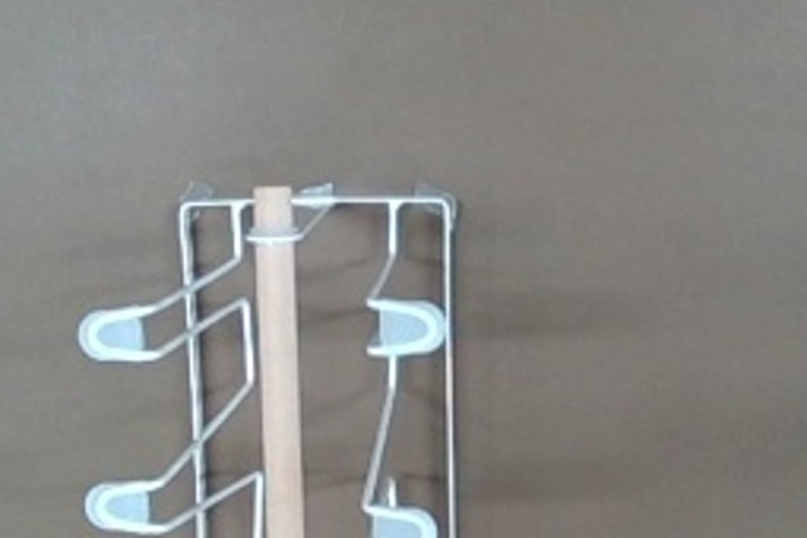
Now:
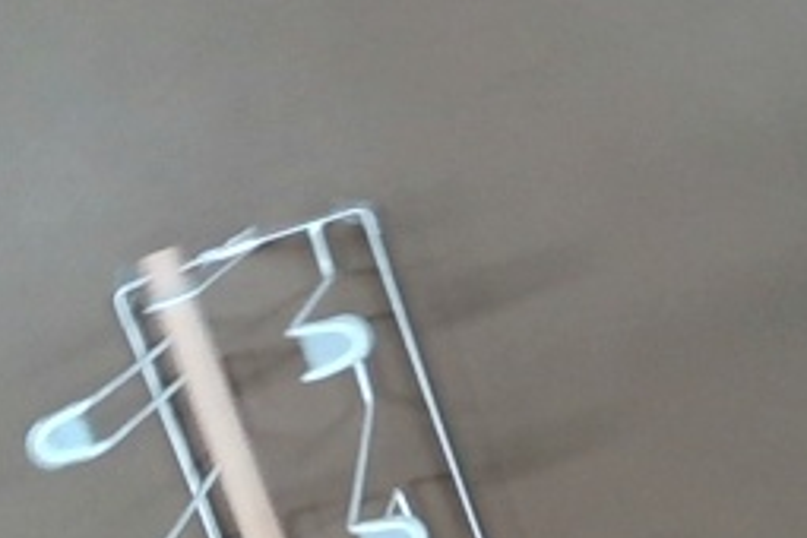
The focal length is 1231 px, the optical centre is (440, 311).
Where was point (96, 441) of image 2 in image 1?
[146, 348]
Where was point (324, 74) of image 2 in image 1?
[449, 60]
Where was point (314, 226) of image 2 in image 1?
[395, 202]
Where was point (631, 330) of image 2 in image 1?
[659, 396]
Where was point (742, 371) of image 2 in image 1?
[750, 467]
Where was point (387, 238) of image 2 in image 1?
[456, 236]
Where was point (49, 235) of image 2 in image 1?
[133, 129]
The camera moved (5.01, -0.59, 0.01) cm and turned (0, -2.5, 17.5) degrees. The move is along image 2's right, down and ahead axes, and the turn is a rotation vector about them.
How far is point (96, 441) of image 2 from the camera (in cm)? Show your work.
Same point in image 1: (146, 348)
Lens distortion: small
With the camera's turn undone = (146, 348) rotated by (0, 2.5, -17.5) degrees = (226, 425)
Shift in x = 226 - 96 = 130 px
Pixels from centre = 226 - 440 = -214 px
Depth = (focal length · move right - pixels from centre · move ahead) / shift = (1231 · 5.01 - (-214) · 0.01) / 130 = (6167.31 - (-2.14)) / 130 = 6169.45 / 130 = 47.5 cm
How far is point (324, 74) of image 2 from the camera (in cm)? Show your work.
Same point in image 1: (449, 60)
Lens distortion: small
With the camera's turn undone = (449, 60) rotated by (0, 2.5, -17.5) degrees = (426, 61)
Shift in x = 426 - 324 = 102 px
Pixels from centre = 426 - 440 = -14 px
Depth = (focal length · move right - pixels from centre · move ahead) / shift = (1231 · 5.01 - (-14) · 0.01) / 102 = (6167.31 - (-0.14)) / 102 = 6167.45 / 102 = 60.5 cm
